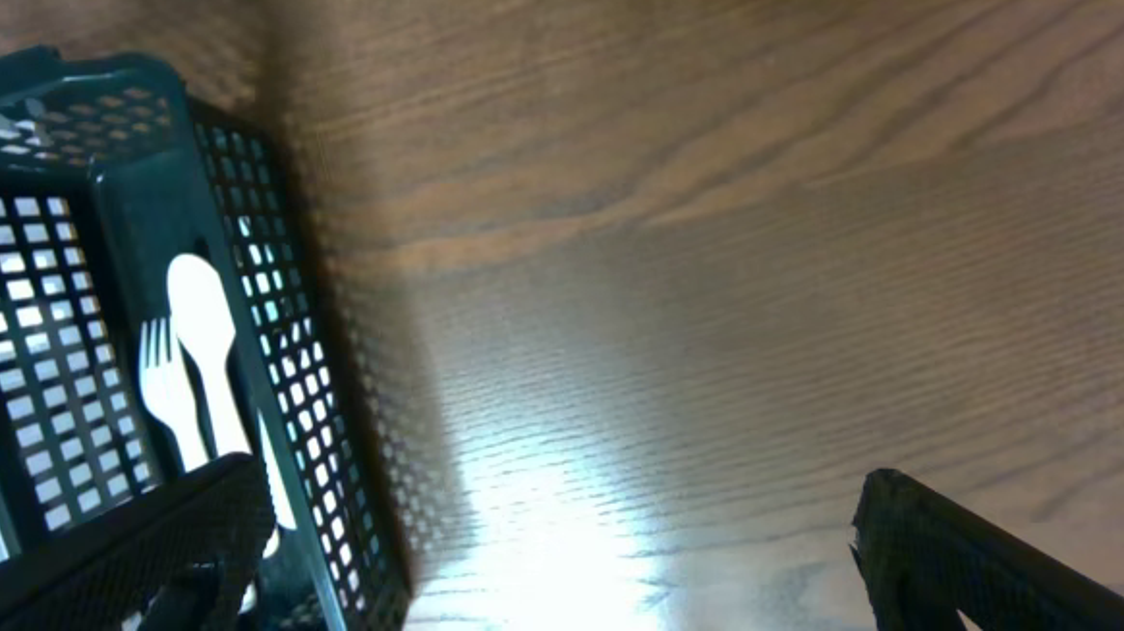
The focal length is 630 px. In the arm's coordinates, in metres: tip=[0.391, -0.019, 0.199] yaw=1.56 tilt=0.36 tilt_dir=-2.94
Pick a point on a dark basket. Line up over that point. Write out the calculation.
Dark basket: at (111, 178)
Where the gripper would land: (594, 319)
Gap right in the image ≈ -0.244 m
Gap up in the image ≈ 0.067 m
Image right, in the arm's axes = (cos(yaw), sin(yaw)) = (cos(1.56), sin(1.56)) = (0.011, 1.000)
Image up, in the arm's axes = (-sin(yaw), cos(yaw)) = (-1.000, 0.011)
Move = gap right × image right + gap up × image up = -0.244 × (0.011, 1.000) + 0.067 × (-1.000, 0.011) = (-0.070, -0.243) m
Target = tip + move = (0.391, -0.019) + (-0.070, -0.243) = (0.321, -0.262) m
Distance to move = √((-0.070)² + (-0.243)²) = 0.253 m
Lined up already (within 0.02 m)? 0.253 ≥ 0.02, so no
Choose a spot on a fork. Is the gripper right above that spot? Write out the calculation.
Fork: at (167, 392)
Where the gripper would land: (594, 319)
Gap right in the image ≈ -0.215 m
Gap up in the image ≈ -0.040 m
Image right, in the arm's axes = (cos(yaw), sin(yaw)) = (cos(1.56), sin(1.56)) = (0.011, 1.000)
Image up, in the arm's axes = (-sin(yaw), cos(yaw)) = (-1.000, 0.011)
Move = gap right × image right + gap up × image up = -0.215 × (0.011, 1.000) + (-0.040) × (-1.000, 0.011) = (0.038, -0.215) m
Target = tip + move = (0.391, -0.019) + (0.038, -0.215) = (0.429, -0.234) m
Distance to move = √(0.038² + (-0.215)²) = 0.218 m
Lined up (within 0.02 m)? 0.218 ≥ 0.02, so no
